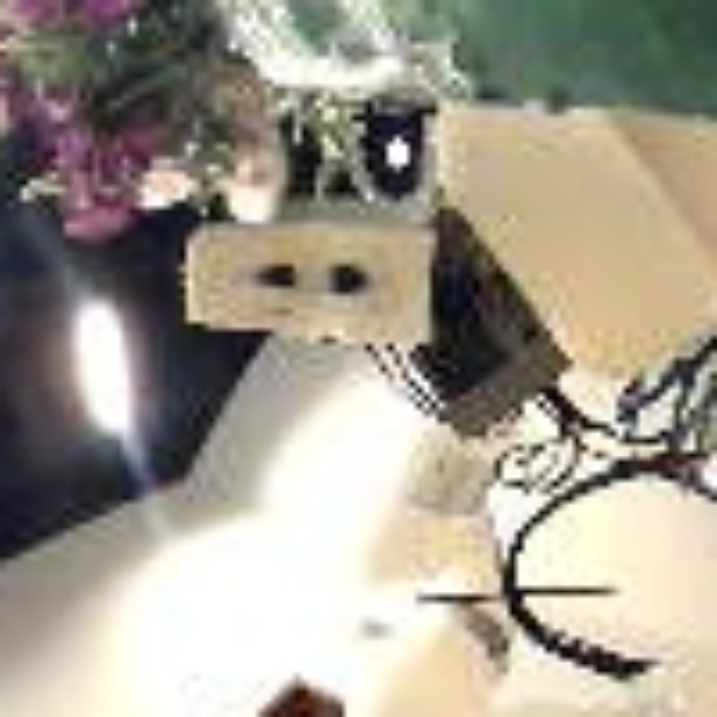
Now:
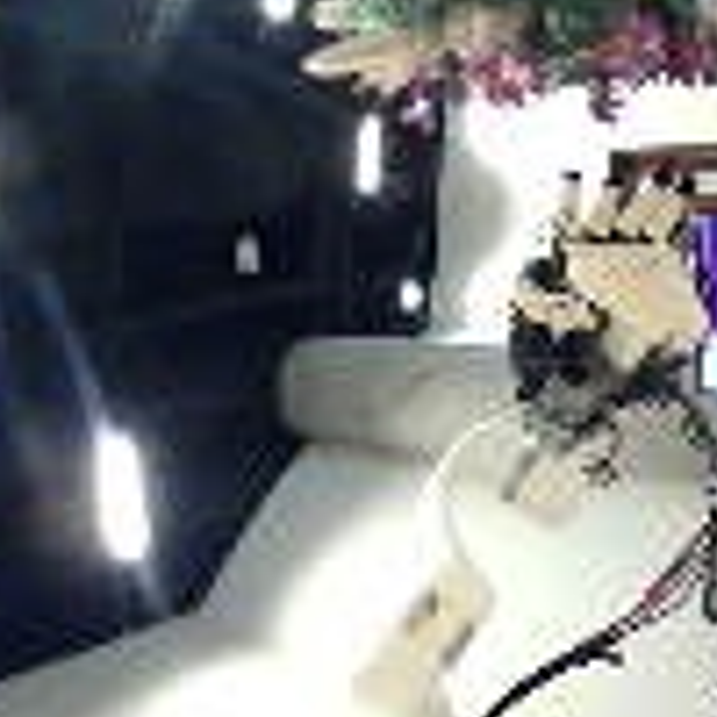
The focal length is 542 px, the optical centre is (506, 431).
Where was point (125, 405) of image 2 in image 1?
[104, 276]
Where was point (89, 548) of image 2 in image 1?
[74, 425]
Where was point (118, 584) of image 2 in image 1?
[105, 458]
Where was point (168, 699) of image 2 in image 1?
[164, 569]
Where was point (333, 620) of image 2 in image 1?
[323, 482]
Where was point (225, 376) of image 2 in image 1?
hidden
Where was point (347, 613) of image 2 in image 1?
[337, 474]
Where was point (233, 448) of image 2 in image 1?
hidden
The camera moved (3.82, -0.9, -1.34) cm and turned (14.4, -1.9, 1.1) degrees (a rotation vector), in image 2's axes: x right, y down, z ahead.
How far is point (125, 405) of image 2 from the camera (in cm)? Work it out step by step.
Same point in image 1: (104, 276)
Lens distortion: too large to triangulate
Depth by eye ~ 276.9 cm
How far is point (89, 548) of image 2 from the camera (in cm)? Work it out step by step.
Same point in image 1: (74, 425)
Lens distortion: too large to triangulate
Depth by eye ~ 262.4 cm
